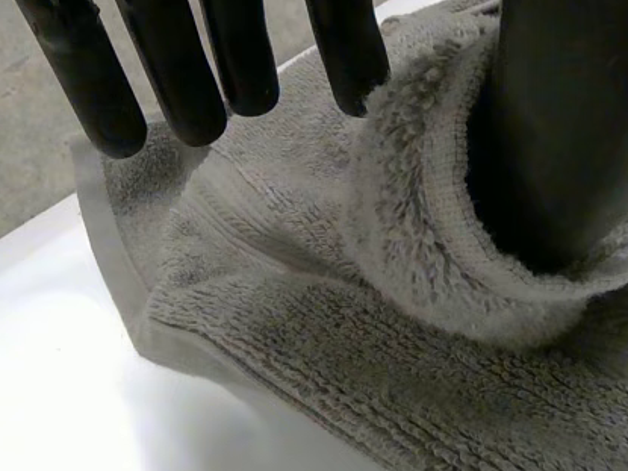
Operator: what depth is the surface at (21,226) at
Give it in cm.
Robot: Somewhere near 63.0 cm.
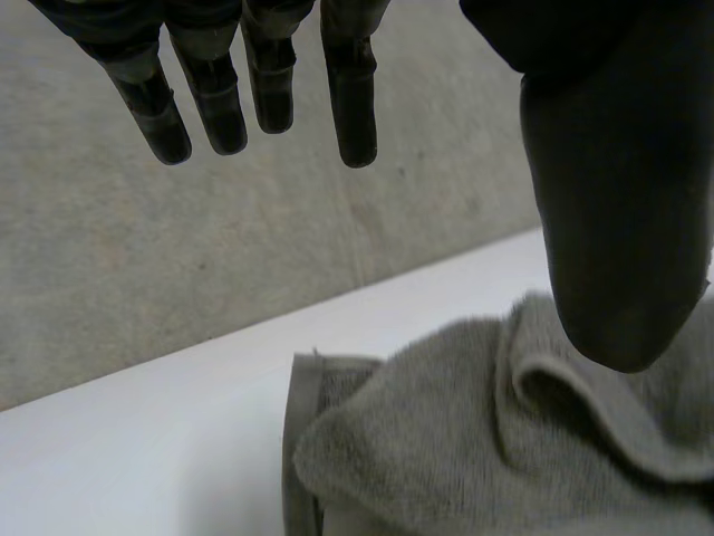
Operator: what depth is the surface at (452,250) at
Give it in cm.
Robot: Somewhere near 70.8 cm.
